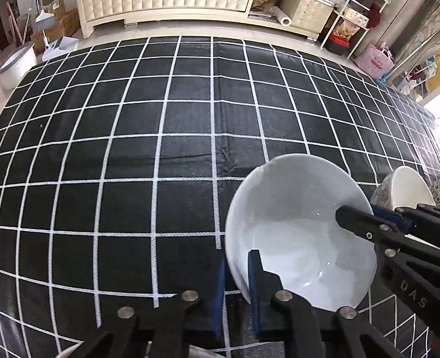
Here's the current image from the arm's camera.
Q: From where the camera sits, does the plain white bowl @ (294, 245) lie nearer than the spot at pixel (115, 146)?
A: Yes.
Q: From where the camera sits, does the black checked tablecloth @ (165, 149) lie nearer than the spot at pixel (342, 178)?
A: No.
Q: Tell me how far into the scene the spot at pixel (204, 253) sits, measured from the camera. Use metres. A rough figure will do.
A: 0.15 m.
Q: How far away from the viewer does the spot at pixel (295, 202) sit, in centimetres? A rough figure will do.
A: 15 cm.
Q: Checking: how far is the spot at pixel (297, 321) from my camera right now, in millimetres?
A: Roughly 53 mm.
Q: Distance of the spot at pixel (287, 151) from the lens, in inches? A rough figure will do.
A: Roughly 8 in.
